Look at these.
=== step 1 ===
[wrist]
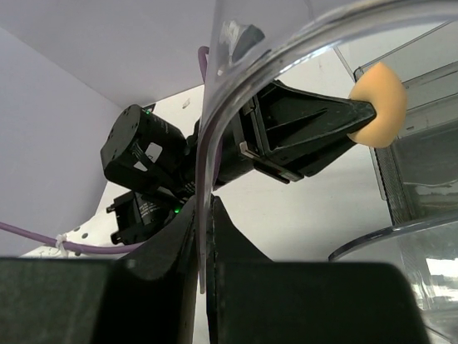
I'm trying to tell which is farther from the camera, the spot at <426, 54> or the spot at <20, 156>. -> spot at <20, 156>
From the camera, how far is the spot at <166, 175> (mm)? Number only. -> 302
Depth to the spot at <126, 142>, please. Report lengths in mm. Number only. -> 276
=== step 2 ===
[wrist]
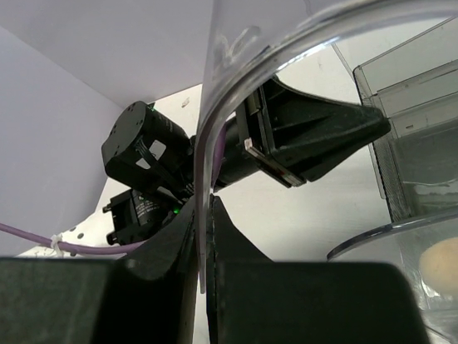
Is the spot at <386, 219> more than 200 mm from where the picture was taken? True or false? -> true
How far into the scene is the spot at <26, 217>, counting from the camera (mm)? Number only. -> 824
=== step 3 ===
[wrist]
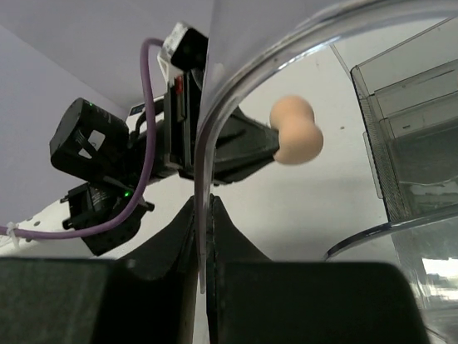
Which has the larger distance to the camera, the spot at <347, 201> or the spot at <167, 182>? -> spot at <167, 182>
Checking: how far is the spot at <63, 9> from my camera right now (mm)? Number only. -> 721
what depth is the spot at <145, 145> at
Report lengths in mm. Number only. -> 311
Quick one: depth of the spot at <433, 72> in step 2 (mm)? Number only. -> 335
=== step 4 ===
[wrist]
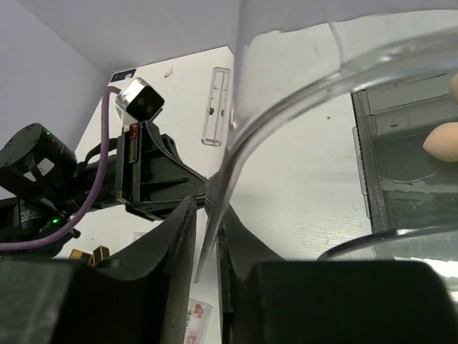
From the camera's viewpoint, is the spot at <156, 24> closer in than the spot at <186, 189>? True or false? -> false
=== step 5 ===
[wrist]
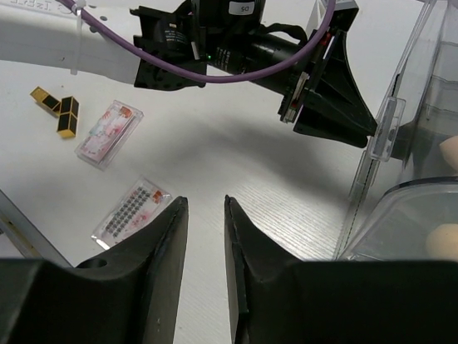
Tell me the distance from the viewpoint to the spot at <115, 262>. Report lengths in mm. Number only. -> 74
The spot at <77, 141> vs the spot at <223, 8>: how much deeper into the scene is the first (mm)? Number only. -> 255
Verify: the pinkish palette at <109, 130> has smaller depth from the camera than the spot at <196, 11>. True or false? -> false
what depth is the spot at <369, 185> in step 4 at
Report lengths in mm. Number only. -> 363
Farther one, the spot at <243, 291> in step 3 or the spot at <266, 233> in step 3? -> spot at <266, 233> in step 3
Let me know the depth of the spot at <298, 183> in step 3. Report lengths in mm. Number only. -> 521
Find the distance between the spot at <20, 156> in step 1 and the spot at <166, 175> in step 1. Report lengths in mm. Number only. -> 714
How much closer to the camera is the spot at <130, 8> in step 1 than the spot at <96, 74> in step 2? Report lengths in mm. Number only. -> 245
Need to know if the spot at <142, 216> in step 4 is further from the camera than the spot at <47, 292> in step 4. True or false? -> true
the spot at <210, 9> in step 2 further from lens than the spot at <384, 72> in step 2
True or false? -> true
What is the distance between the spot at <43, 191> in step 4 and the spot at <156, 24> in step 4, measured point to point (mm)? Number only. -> 555
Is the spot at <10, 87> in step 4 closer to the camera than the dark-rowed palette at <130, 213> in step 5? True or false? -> false
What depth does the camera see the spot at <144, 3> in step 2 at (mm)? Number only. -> 659
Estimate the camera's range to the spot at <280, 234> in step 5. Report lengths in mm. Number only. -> 437
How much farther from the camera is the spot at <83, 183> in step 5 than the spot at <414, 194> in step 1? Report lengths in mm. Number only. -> 133
